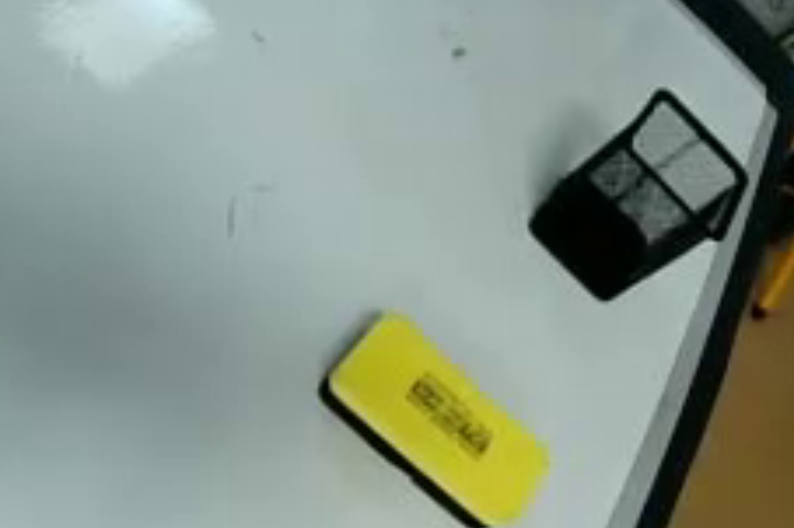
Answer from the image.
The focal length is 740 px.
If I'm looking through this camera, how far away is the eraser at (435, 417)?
33.6 cm.

